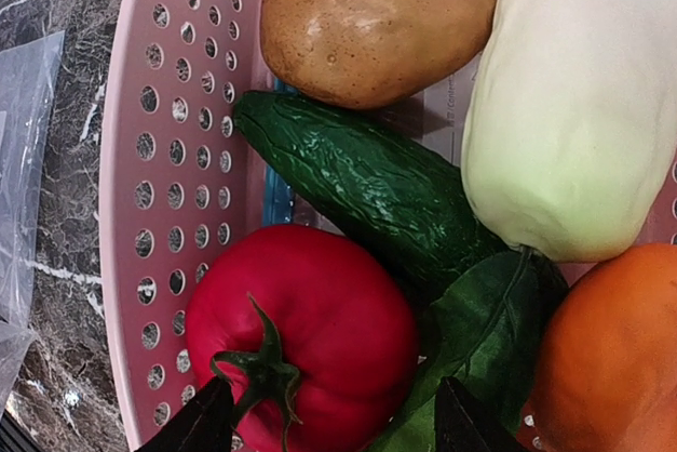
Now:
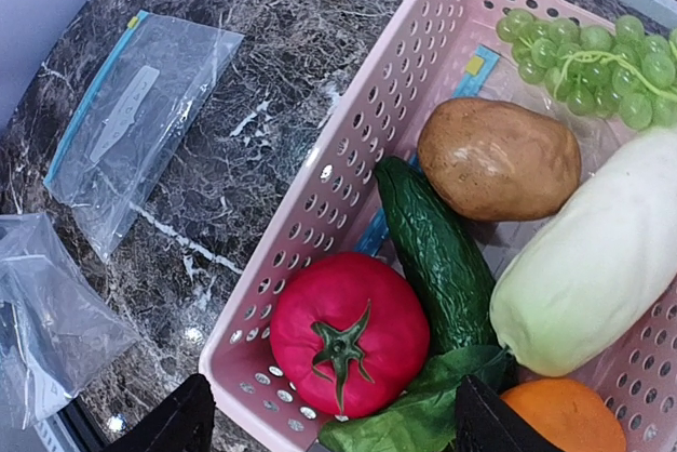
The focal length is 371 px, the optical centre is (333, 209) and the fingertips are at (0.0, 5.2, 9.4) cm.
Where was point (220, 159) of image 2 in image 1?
[80, 171]
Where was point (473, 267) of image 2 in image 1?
[419, 166]
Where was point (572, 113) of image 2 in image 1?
out of view
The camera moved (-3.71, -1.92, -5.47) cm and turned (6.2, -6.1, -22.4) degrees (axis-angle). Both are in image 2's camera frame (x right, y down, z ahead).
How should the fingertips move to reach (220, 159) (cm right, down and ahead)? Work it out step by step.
Match in image 1: (80, 171)
Lens distortion: too large to triangulate
Depth ~ 27.2 cm
Right of the camera ~ -8.6 cm
Down from the camera ~ -3.8 cm
Offset = (right, down, depth) - fingertips = (-8.6, -3.8, 27.2) - (0.0, 5.2, 9.4) = (-8.6, -9.0, 17.8) cm
Would closing now pinch that exact spot? no
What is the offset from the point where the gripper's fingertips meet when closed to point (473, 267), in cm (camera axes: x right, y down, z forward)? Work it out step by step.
Match in image 1: (419, 166)
Lens distortion: too large to triangulate
Depth ~ 17.6 cm
Right of the camera ~ 7.0 cm
Down from the camera ~ 2.9 cm
Offset = (right, down, depth) - fingertips = (7.0, 2.9, 17.6) - (0.0, 5.2, 9.4) = (7.0, -2.3, 8.2) cm
Would closing now pinch that exact spot? no
